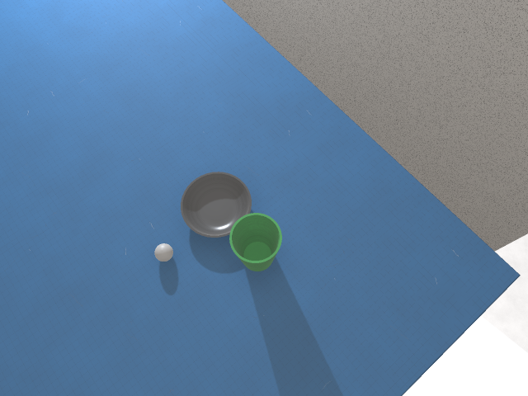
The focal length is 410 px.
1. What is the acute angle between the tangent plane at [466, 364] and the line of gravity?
90 degrees
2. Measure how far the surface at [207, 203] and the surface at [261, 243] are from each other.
107 mm
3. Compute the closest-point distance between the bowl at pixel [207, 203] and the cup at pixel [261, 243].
18 mm
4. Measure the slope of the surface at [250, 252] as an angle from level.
1 degree
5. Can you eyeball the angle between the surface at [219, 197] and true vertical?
90 degrees
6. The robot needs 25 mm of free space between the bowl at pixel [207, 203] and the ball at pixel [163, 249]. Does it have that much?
yep
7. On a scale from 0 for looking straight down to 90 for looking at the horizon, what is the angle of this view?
23 degrees
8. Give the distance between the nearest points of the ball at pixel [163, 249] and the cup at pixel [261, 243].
97 mm
